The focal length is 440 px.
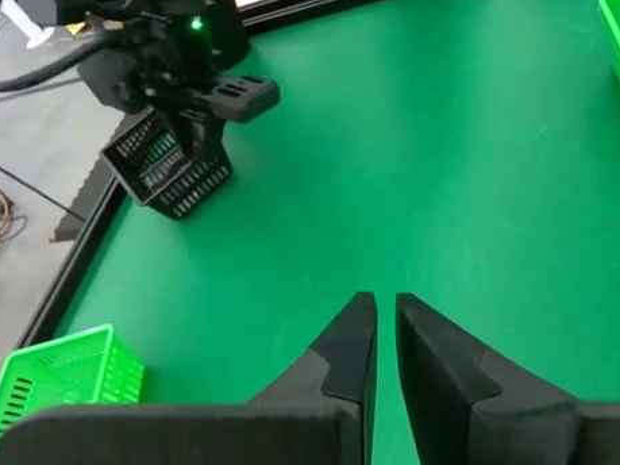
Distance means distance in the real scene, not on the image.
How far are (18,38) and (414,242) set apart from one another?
527.5 centimetres

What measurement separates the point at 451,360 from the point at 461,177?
35.1cm

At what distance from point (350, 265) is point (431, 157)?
0.136 metres

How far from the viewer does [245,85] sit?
38.5cm

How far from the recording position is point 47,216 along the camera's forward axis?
99.35 inches

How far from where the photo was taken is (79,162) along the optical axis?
2675mm

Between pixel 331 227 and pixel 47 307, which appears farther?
pixel 47 307

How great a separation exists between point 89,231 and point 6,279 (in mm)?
2195

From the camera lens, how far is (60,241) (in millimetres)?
2326

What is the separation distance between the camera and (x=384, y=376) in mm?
318

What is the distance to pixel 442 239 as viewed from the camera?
36.2cm

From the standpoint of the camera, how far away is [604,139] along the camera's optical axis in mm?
350

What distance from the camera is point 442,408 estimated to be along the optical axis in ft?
0.226

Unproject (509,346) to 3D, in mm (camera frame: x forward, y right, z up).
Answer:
(291, 139, -79)

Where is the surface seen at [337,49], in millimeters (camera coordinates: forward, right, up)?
(601, 38, 251)

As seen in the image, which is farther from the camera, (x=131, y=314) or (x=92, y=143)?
(x=92, y=143)

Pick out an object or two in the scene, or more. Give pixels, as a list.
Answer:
- black basket (168, 172)

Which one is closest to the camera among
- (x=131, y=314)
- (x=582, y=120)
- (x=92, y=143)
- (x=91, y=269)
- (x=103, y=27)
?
(x=103, y=27)
